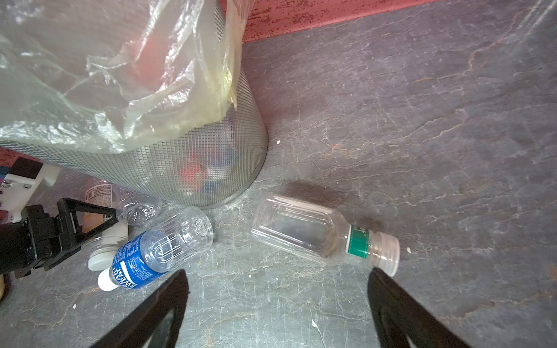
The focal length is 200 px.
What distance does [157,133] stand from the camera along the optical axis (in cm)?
12.6

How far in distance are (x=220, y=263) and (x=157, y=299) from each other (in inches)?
9.07

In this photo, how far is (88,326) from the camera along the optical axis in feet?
0.984

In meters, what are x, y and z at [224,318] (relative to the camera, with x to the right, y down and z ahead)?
(-0.067, 0.183, 0.256)

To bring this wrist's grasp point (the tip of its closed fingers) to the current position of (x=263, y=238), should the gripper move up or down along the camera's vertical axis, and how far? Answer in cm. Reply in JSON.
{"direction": "down", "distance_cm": 3.4}

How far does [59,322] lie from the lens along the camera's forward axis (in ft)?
1.035

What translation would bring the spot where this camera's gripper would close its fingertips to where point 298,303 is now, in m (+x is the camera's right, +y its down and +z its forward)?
(0.029, 0.105, 0.148)

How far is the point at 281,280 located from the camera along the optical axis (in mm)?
257

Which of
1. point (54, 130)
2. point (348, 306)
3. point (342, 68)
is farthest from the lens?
point (342, 68)

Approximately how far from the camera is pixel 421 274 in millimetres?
223

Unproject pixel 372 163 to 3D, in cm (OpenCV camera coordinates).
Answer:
(14.2, -0.8, 28.7)

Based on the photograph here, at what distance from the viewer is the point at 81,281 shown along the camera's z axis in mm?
336

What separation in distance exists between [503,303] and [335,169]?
21.4cm

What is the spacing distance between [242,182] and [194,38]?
21.5cm

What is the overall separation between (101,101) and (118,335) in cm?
10.6

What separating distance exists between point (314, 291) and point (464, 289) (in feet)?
0.520

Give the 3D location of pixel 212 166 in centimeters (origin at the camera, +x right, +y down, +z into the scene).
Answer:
(-7.7, -0.3, 23.9)

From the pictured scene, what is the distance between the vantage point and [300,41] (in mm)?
438

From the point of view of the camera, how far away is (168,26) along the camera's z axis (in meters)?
0.102

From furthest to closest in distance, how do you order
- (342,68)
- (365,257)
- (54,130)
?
(342,68), (365,257), (54,130)

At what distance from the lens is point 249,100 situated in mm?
261

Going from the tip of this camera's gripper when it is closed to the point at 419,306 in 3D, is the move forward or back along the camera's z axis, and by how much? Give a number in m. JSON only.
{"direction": "back", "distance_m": 0.027}

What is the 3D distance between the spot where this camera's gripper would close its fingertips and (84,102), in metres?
0.131

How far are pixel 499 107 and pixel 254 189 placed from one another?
1.203 ft

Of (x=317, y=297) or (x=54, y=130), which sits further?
(x=317, y=297)

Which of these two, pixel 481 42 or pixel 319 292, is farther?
pixel 481 42

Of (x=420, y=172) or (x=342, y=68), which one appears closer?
(x=420, y=172)
